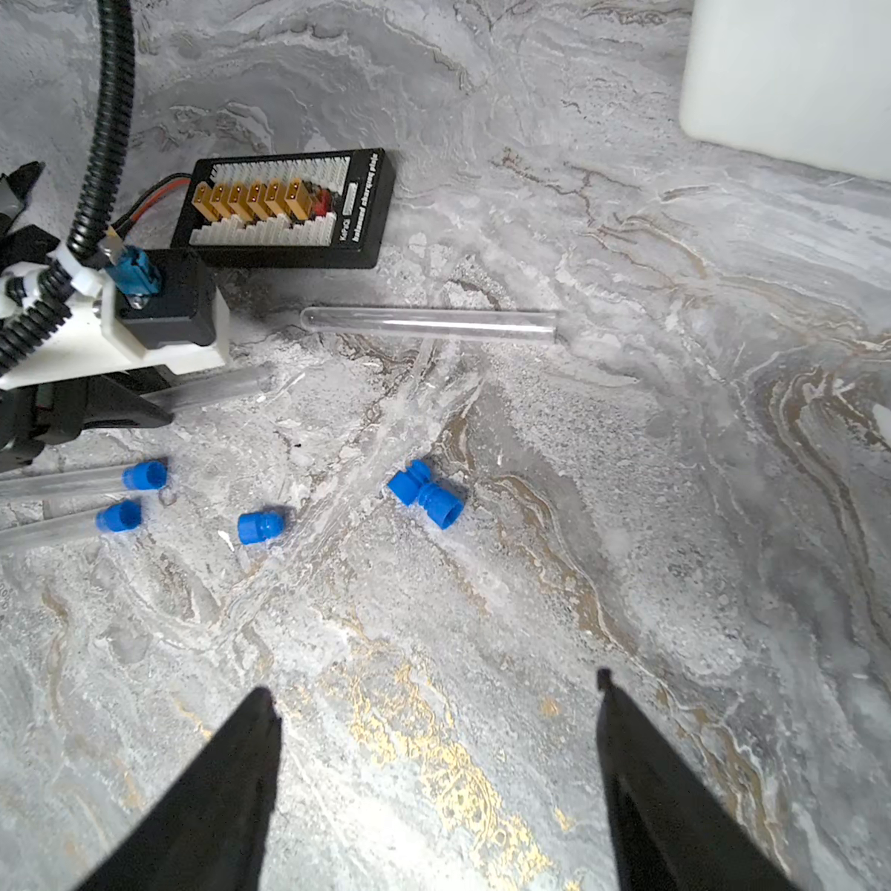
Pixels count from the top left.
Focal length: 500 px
Looking from the bottom of the picture upward, is the test tube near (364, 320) seen earlier than the bright blue plastic stopper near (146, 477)?
Answer:
No
From the camera's perspective, if the gripper moves sideways to knock the bright blue plastic stopper aside, is the gripper side farthest from the bright blue plastic stopper its right or left?
Answer:
Right
From the camera, which is not to the left of the other, the test tube or the bright blue plastic stopper?
Answer:
The test tube
If you cut the picture in two and binned the half without the black rectangular connector board near (269, 209), which half, left or right, did you bin?
Answer:
Right
